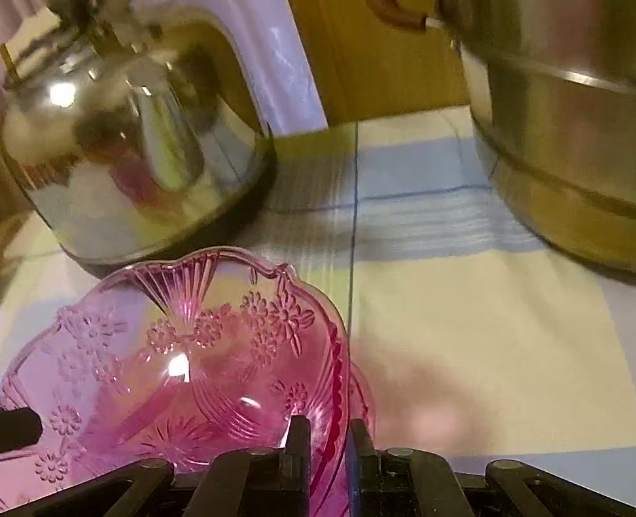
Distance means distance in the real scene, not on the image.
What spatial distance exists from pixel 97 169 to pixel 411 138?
28.2cm

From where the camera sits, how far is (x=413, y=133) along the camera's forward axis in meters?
0.459

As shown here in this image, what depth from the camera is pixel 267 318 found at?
0.196 meters

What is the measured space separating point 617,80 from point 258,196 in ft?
0.989

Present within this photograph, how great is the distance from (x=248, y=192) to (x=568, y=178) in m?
0.252

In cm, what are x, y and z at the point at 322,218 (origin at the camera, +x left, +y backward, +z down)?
(-0.4, -40.9, -3.4)

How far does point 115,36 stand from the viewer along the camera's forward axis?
294mm

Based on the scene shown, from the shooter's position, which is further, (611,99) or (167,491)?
(611,99)

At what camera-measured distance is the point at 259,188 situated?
0.419m

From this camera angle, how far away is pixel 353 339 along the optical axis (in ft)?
1.032

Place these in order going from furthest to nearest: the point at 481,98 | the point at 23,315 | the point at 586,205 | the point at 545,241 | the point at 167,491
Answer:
the point at 23,315 → the point at 545,241 → the point at 481,98 → the point at 586,205 → the point at 167,491

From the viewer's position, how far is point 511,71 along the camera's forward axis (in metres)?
0.240

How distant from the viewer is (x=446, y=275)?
32.9cm

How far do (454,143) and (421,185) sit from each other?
0.065 meters

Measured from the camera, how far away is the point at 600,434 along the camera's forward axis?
221mm

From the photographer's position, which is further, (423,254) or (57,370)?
(423,254)

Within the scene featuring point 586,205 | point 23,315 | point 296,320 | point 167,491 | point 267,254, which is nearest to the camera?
point 167,491

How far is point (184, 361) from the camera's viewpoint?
8.34 inches

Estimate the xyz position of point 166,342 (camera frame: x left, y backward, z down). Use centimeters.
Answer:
(7.0, -21.6, 3.8)

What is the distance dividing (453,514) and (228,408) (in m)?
0.145

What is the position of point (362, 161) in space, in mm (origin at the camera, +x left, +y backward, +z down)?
(-41, -450, -91)

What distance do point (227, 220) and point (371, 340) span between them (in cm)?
16.2

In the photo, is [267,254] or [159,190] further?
[267,254]
